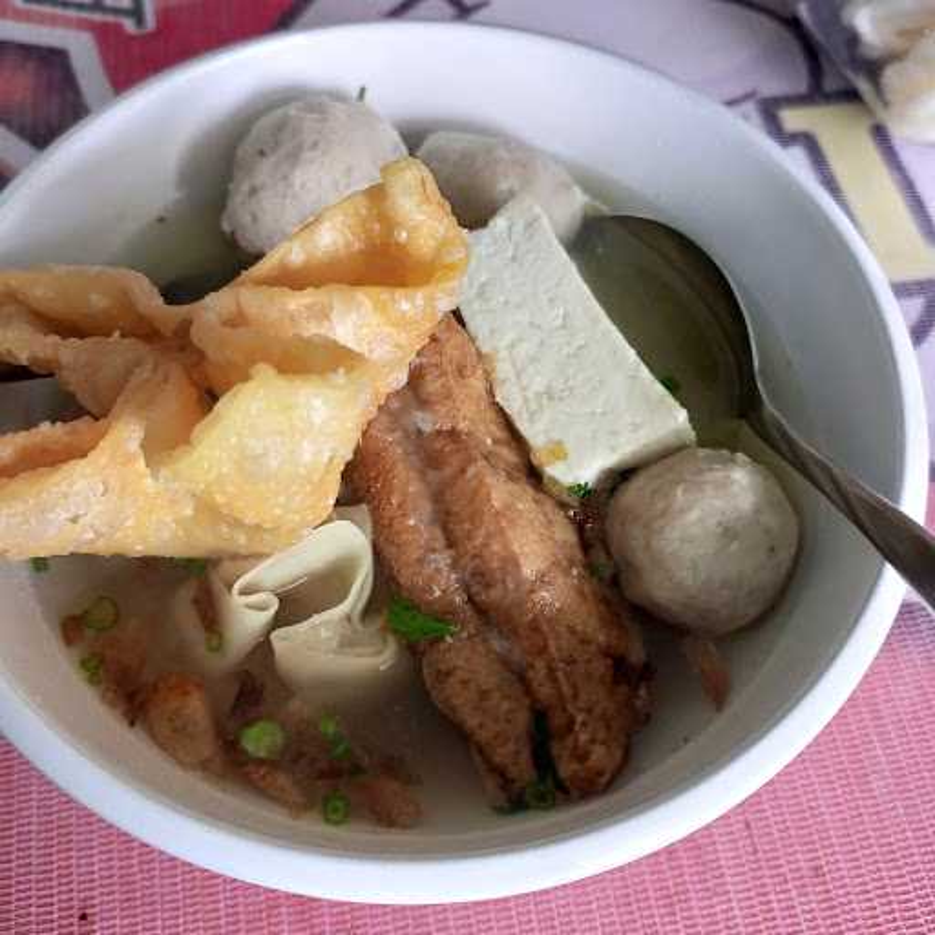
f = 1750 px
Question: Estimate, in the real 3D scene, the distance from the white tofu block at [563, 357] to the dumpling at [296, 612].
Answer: 0.069 m

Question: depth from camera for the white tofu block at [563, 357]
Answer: 0.327 m

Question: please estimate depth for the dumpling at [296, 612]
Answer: 0.328 m

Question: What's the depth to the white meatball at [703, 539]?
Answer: 0.305 m

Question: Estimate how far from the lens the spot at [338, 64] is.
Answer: 0.350 m

